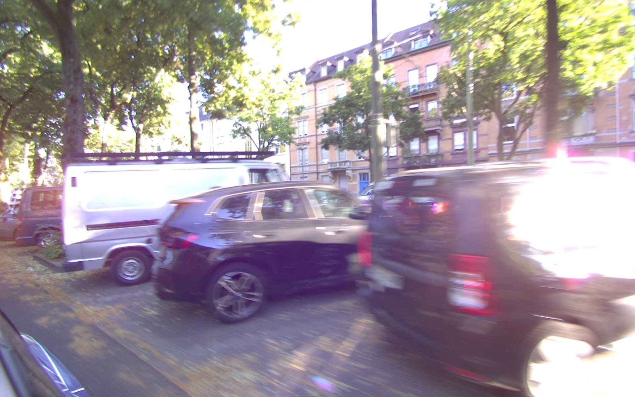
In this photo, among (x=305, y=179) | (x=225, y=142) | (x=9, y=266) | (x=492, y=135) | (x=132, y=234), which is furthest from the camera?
(x=225, y=142)

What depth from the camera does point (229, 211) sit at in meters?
4.12

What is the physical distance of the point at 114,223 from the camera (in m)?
5.53

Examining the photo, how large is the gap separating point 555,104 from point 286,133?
20775 mm

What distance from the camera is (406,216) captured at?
9.00ft

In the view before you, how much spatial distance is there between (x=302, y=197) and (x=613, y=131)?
31.2 m

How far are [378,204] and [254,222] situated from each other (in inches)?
64.7

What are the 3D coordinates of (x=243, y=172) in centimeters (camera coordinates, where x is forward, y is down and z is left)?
(642, -46, 133)

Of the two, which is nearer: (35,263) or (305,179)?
(305,179)

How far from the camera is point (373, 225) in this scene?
3.18 m

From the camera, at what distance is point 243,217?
394 cm

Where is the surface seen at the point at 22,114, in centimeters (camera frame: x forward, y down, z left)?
(2202, -540, 1937)

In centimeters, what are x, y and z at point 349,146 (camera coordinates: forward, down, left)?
(2185, -330, -243)

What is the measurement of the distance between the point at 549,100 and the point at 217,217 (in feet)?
21.6

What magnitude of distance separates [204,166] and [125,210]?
1.51 meters

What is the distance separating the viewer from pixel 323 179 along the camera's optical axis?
15.1 feet

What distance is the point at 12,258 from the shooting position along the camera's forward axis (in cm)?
931

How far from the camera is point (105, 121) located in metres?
22.5

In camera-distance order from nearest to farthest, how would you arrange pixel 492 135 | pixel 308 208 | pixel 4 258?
pixel 308 208, pixel 4 258, pixel 492 135

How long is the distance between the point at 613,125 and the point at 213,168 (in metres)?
31.3

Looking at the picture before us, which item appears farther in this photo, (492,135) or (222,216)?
(492,135)

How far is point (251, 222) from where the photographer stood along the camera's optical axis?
402 cm

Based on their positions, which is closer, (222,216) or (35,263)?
(222,216)
